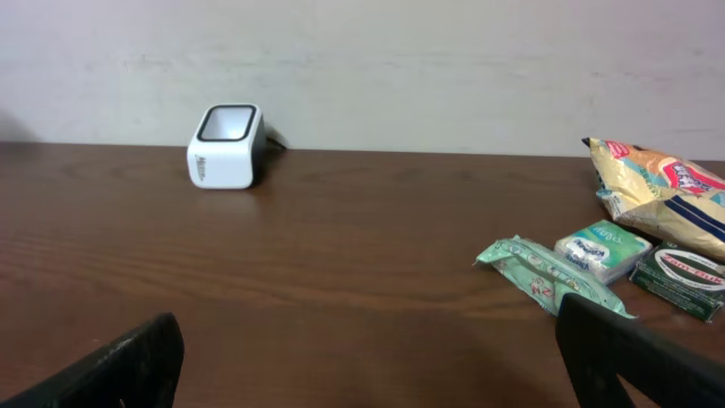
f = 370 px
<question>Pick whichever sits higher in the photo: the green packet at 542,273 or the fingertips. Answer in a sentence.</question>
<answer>In the photo, the green packet at 542,273 appears higher than the fingertips.</answer>
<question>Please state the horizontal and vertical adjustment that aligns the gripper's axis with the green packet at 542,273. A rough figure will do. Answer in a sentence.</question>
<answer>In the gripper's own frame, pointing the fingers straight at the green packet at 542,273 calls for a shift of 15 cm to the right and 11 cm down.</answer>
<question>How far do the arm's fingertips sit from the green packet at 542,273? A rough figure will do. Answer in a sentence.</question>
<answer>Distance from the claw tips to the green packet at 542,273 is estimated at 26 cm.</answer>
